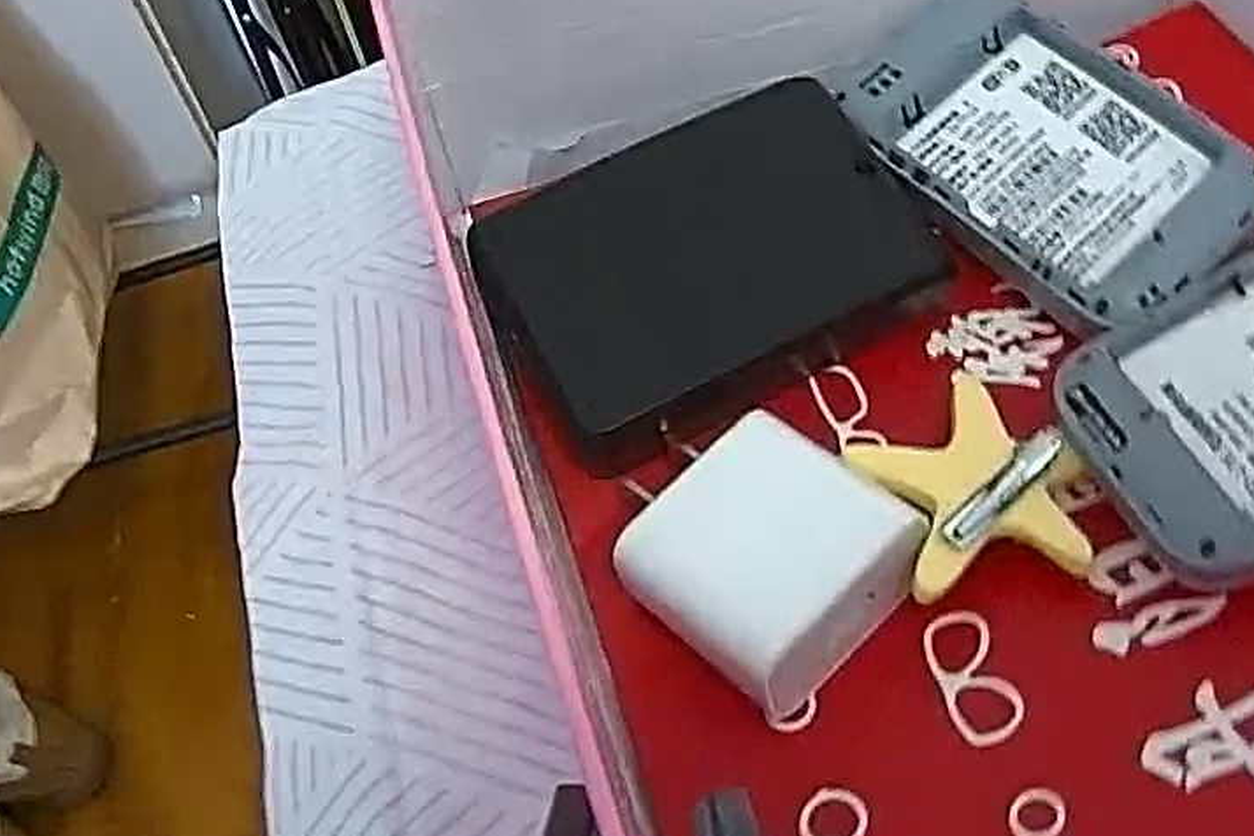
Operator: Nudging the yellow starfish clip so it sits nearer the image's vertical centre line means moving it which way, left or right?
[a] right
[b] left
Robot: [b] left
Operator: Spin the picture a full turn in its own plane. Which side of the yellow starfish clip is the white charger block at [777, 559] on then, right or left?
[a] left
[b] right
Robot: [a] left
